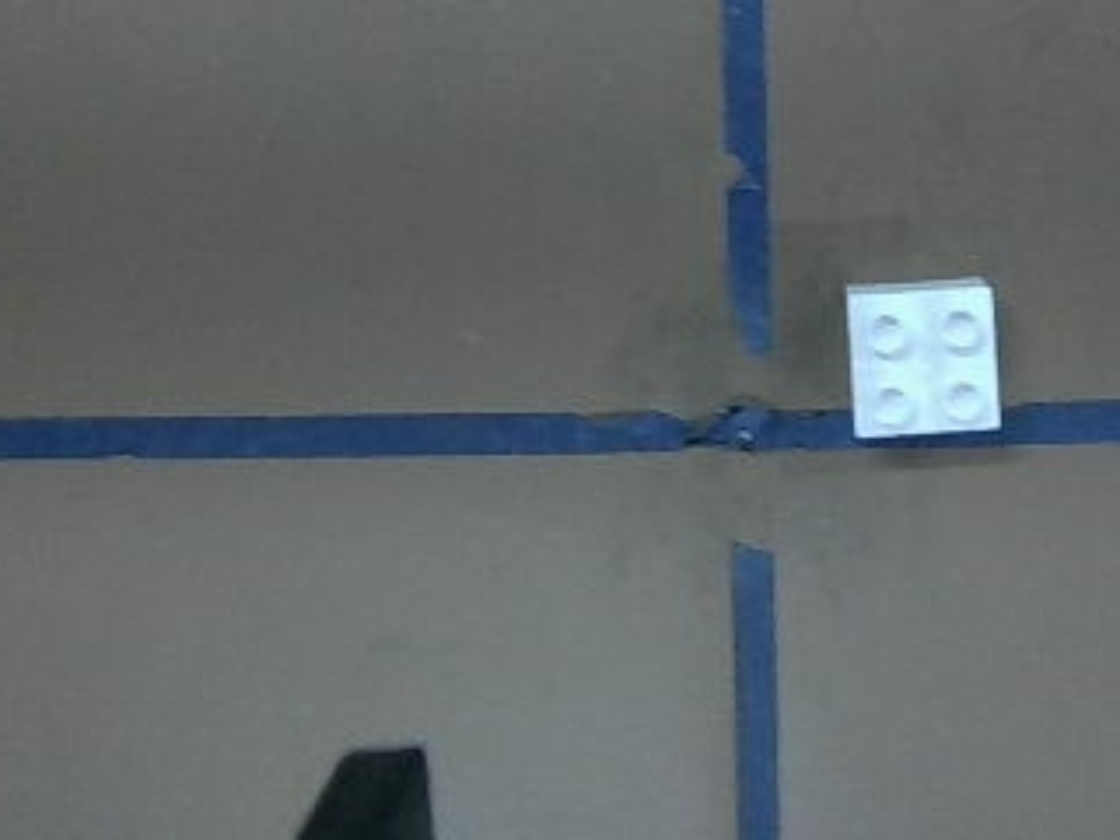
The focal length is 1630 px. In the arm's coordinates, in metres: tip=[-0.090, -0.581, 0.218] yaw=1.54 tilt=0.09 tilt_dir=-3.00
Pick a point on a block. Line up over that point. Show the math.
Block: pixel (918, 337)
Spot straight below the gripper: (871, 437)
Offset right in the image: about 0.011 m
Offset up in the image: about 0.021 m
Image right, in the arm's axes = (cos(yaw), sin(yaw)) = (cos(1.54), sin(1.54)) = (0.031, 1.000)
Image up, in the arm's axes = (-sin(yaw), cos(yaw)) = (-1.000, 0.031)
Move = offset right * image right + offset up * image up = 0.011 * (0.031, 1.000) + 0.021 * (-1.000, 0.031) = (-0.021, 0.012) m
Goal = tip + move = (-0.090, -0.581) + (-0.021, 0.012) = (-0.111, -0.569) m
Length of the move = sqrt((-0.021)^2 + 0.012^2) = 0.024 m
Lined up already (within 0.02 m)? 0.024 >= 0.02, so no
